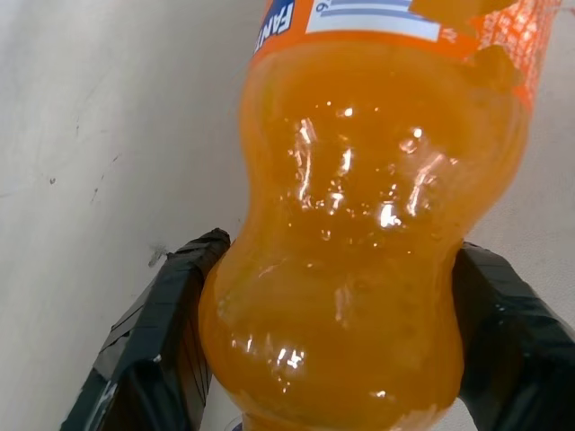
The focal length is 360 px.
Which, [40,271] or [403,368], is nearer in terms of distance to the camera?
[403,368]

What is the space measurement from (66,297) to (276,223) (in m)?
0.097

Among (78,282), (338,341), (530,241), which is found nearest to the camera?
(338,341)

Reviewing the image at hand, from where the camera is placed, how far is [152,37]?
13.2 cm

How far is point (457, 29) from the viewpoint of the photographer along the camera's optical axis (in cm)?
6.1

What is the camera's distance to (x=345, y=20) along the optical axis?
6.3cm

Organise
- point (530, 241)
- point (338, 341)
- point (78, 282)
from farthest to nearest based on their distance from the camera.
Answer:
point (78, 282)
point (530, 241)
point (338, 341)

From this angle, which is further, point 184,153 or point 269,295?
point 184,153

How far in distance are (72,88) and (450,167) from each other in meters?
0.142

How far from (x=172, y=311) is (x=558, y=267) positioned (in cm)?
9.5

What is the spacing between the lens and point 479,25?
0.062 meters

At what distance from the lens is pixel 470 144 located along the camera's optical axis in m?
0.061

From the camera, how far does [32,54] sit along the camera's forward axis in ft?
0.472

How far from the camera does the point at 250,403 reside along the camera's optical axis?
6.2 centimetres

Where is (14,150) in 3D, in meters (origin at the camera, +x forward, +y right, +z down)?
(0.138, -0.106, -0.026)

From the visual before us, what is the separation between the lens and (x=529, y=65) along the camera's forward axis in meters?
0.069

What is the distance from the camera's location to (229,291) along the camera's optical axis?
6.5 centimetres

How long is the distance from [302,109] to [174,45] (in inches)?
3.62

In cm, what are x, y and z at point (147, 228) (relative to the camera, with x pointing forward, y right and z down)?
(12.0, -4.6, 0.4)

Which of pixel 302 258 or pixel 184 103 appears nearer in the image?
pixel 302 258

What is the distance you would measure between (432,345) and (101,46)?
0.153m

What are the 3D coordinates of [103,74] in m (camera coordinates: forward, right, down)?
(0.135, -0.070, -0.055)
